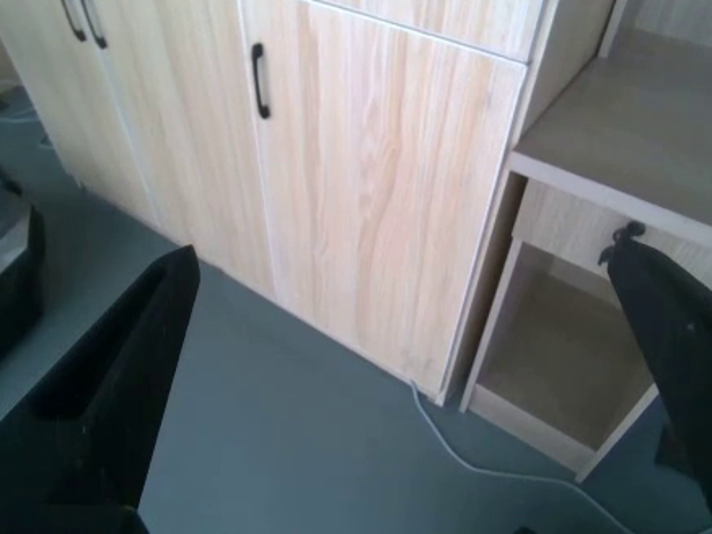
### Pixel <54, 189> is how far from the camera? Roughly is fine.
144 cm

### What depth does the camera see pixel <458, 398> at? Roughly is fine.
109 cm

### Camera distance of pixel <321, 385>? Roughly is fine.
111 cm

